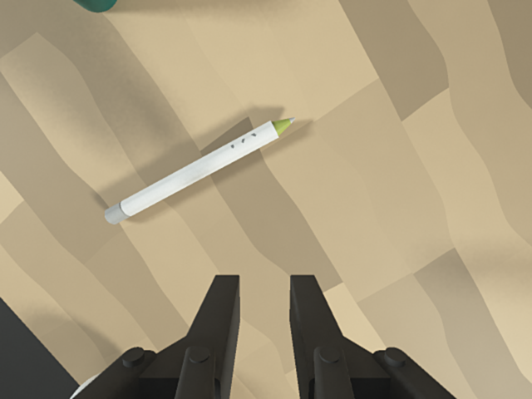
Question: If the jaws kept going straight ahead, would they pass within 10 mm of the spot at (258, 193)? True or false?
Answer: false

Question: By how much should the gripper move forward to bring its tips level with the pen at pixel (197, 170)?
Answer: around 46 mm

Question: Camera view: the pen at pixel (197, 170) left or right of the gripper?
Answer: left

